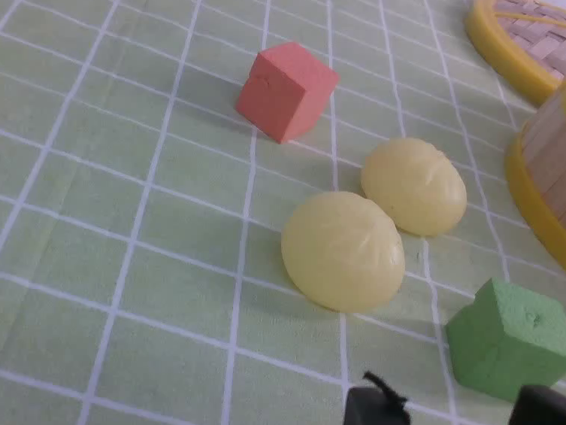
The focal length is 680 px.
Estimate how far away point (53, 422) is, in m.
0.215
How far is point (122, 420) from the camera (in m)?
0.224
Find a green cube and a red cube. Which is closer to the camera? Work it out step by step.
Green cube: pixel (513, 350), depth ≈ 27.1 cm
Red cube: pixel (290, 84), depth ≈ 34.9 cm
Compare the depths: 27.1 < 34.9
Answer: green cube
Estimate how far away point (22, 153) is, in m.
0.295
